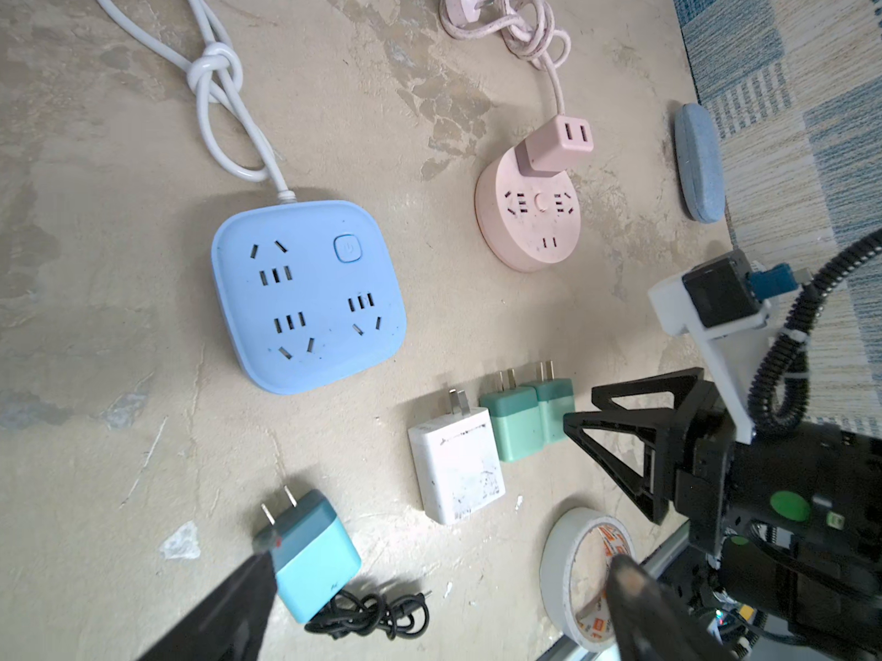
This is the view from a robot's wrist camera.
Q1. In the camera's view, which way would the round pink power strip at 526,207 need to slide to line up with the blue square power strip at 302,265: left or right?
[1] left
[2] right
A1. [1]

Q2. To get the blue square power strip at 302,265 sliding toward the white charger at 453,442, which side of it do I hit, right or left, camera view?
[1] left
[2] right
A2. [1]

Q3. If the round pink power strip at 526,207 and the blue square power strip at 302,265 were slid sideways until both sat on one line of sight from the camera, which would block the view of the other, the round pink power strip at 526,207 or the blue square power strip at 302,265?
[1] the blue square power strip
[2] the round pink power strip
A3. [1]

Q4. If the gripper slid straight sideways into the plug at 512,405, which side of the plug, as the camera sees it, would take the hit, left or right?
[1] left
[2] right
A4. [1]

Q5. Applying a synthetic depth-of-field filter focused right near the lens, which would lose more detail, the round pink power strip at 526,207 or the blue square power strip at 302,265?
[1] the round pink power strip
[2] the blue square power strip
A5. [1]

